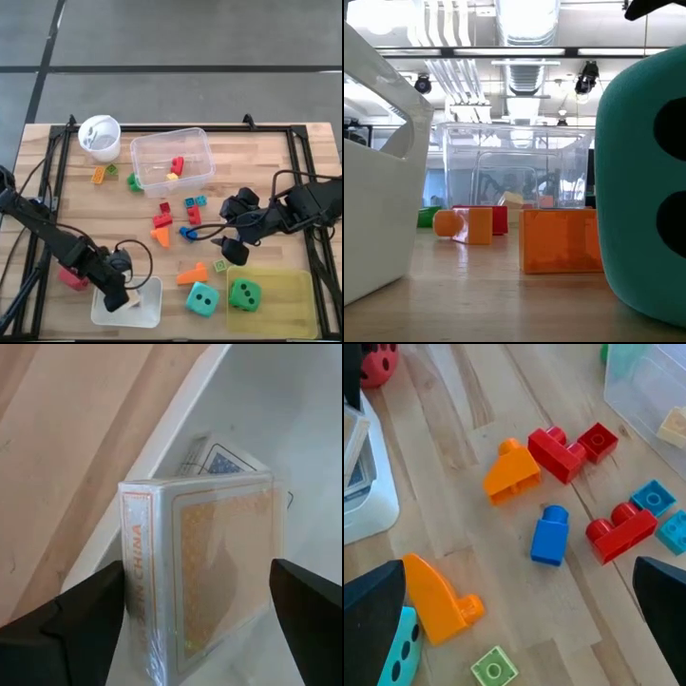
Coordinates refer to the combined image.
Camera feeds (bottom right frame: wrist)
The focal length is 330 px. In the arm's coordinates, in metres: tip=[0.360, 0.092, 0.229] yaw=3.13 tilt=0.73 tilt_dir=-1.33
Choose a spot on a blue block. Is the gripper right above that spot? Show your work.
Blue block: pixel (550, 535)
Where the gripper would land: (558, 618)
Offset right in the picture: about -0.003 m
Offset up in the picture: about 0.077 m
Picture right, in the arm's axes = (cos(yaw), sin(yaw)) = (cos(3.13), sin(3.13)) = (-1.000, 0.012)
Picture up, in the arm's axes = (-sin(yaw), cos(yaw)) = (-0.012, -1.000)
Move = offset right * picture right + offset up * picture up = -0.003 * (-1.000, 0.012) + 0.077 * (-0.012, -1.000) = (0.002, -0.077) m
New position = tip + move = (0.360, 0.092) + (0.002, -0.077) = (0.362, 0.015) m
Length of the move = sqrt(0.002^2 + (-0.077)^2) = 0.077 m
Lined up (within 0.02 m)? 0.077 >= 0.02, so no
